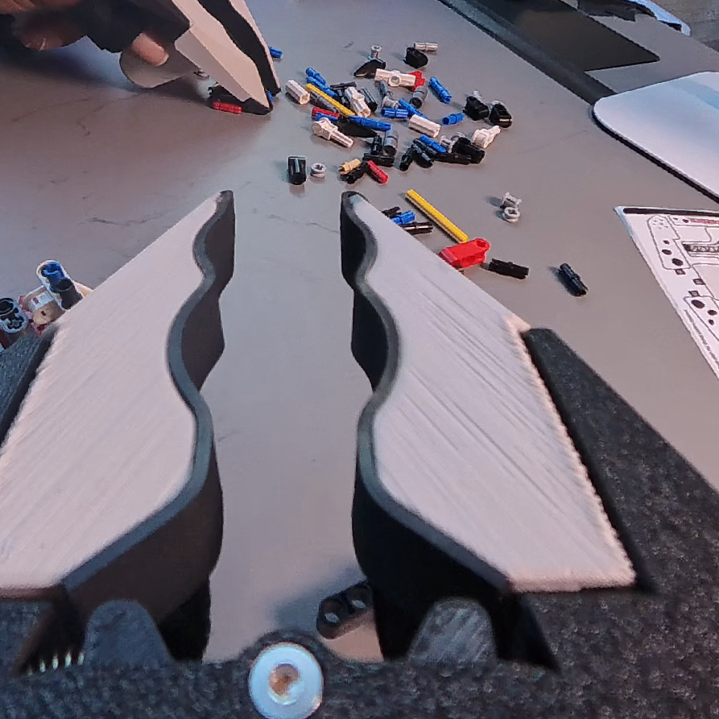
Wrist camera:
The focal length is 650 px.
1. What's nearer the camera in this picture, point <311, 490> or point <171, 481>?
point <171, 481>
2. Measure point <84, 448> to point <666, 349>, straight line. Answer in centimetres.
25
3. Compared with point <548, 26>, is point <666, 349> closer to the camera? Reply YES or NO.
YES.
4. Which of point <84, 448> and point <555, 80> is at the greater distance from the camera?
point <555, 80>
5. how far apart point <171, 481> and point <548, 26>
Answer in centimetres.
53
